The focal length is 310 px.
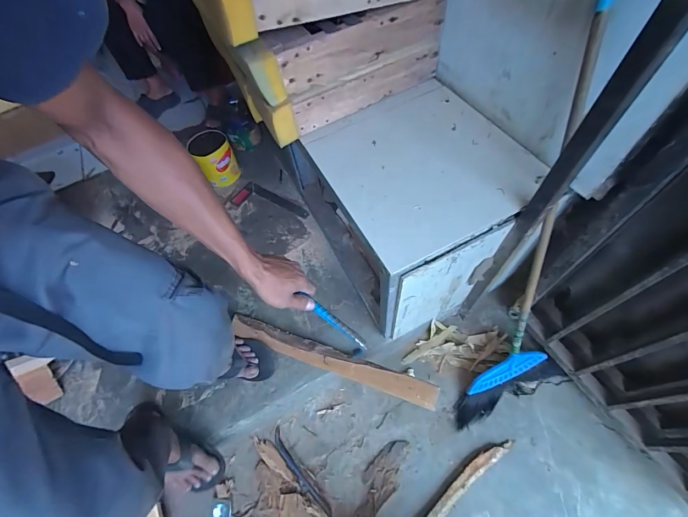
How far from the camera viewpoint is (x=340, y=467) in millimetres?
854

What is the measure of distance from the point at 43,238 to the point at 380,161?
0.572m

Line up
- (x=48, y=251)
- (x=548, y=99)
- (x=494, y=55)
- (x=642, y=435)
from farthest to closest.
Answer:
(x=642, y=435)
(x=494, y=55)
(x=548, y=99)
(x=48, y=251)

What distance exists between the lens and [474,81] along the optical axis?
2.340 ft

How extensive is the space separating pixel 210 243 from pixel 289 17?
43.1 centimetres

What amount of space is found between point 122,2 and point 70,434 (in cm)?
127.7

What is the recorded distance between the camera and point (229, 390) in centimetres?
84.3

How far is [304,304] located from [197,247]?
2.474 feet

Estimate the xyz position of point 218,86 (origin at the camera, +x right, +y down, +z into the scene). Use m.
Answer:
(-0.543, -0.742, 1.341)

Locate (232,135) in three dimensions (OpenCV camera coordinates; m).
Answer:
(-0.439, -0.482, 1.219)

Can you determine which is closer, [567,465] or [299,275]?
[299,275]

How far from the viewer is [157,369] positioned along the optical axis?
49.8 centimetres

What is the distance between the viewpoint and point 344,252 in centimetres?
100.0

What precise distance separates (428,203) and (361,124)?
27.3 centimetres

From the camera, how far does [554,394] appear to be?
88.5 cm

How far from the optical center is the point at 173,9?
1.088 m

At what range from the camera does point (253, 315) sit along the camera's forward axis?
95.0 centimetres

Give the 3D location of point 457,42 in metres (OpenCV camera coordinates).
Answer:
(0.258, -0.490, 0.705)

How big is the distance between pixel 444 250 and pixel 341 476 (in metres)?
0.692

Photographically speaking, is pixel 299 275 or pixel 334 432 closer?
pixel 299 275

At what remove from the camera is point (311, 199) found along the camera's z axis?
1.117 meters

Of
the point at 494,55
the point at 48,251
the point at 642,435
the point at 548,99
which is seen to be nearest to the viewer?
the point at 48,251

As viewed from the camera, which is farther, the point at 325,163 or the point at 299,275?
the point at 325,163
